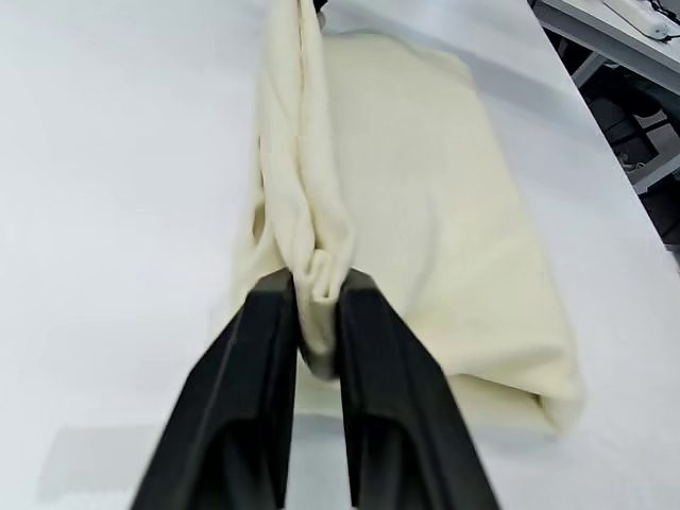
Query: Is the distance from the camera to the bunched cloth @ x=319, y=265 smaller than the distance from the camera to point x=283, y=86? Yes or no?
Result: yes
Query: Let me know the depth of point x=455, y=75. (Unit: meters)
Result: 0.266 meters
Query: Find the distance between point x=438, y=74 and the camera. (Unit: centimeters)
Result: 25.9 centimeters
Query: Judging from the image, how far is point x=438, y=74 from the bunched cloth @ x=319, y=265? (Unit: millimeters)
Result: 248 millimeters
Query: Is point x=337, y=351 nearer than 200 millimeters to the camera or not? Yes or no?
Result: yes
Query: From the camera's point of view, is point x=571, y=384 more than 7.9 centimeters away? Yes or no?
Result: yes
